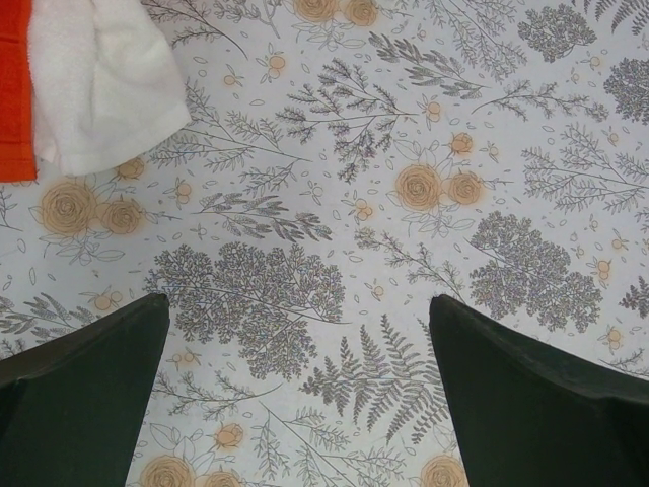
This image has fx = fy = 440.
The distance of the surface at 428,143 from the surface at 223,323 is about 0.226 metres.
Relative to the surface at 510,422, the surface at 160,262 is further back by 0.239 metres.
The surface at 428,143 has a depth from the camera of 0.376 metres.
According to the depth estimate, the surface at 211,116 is 0.350 metres from the camera.
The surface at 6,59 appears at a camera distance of 0.299 metres.
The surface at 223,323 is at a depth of 0.335 metres.
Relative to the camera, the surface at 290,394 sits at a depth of 0.338 metres.
